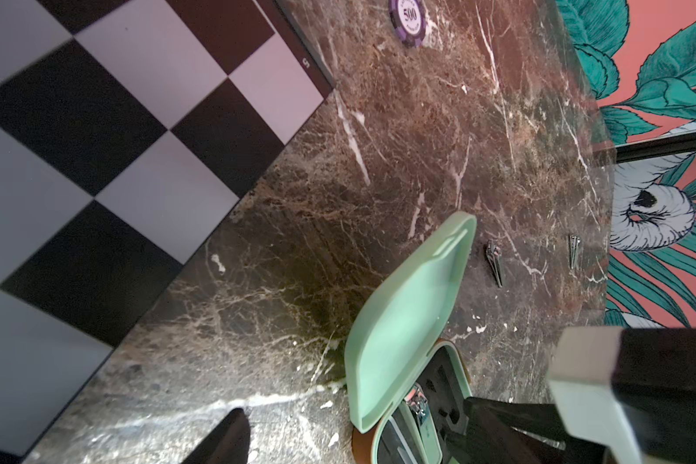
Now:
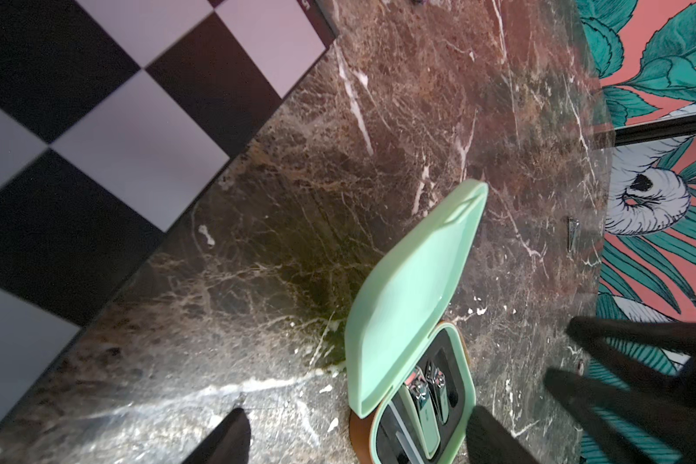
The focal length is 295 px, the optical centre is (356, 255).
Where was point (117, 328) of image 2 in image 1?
[139, 347]
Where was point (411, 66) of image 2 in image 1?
[405, 102]
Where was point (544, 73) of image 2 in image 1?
[537, 98]
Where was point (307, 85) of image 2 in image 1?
[309, 127]
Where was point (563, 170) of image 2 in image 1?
[562, 189]
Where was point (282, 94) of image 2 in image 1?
[285, 141]
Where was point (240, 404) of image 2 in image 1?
[246, 417]
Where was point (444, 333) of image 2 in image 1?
[443, 350]
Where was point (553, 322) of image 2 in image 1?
[558, 340]
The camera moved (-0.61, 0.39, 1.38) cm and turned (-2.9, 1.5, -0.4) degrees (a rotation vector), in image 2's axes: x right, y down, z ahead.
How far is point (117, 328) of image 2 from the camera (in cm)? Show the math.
Match in image 1: (139, 347)
Lens distortion: small
Without the rotation = (139, 347) rotated by (2.9, -1.5, 0.4) degrees = (130, 331)
Shift in x = 130 − 117 = 13 px
Pixels from centre = 130 − 356 = -226 px
Depth = (focal length × move right − pixels from centre × move ahead) ÷ shift = (295 × (-0.61) − (-226) × 1.38) ÷ 13 = (-179.95 − (-311.88)) ÷ 13 = 131.93 ÷ 13 = 10.1 cm
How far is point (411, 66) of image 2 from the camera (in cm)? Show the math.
Match in image 1: (405, 102)
Lens distortion: small, but non-square pixels can throw off triangulation
Depth ≈ 20.7 cm
